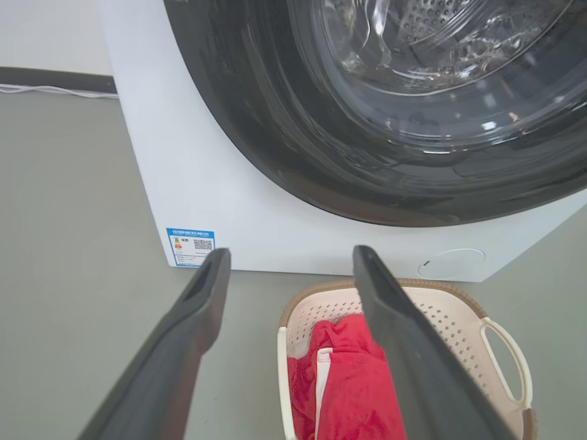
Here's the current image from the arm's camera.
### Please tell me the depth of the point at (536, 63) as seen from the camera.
29.0 cm.

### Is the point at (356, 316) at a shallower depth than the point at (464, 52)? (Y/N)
N.

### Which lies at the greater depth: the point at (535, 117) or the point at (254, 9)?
The point at (535, 117).

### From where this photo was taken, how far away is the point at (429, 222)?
38.4 cm.

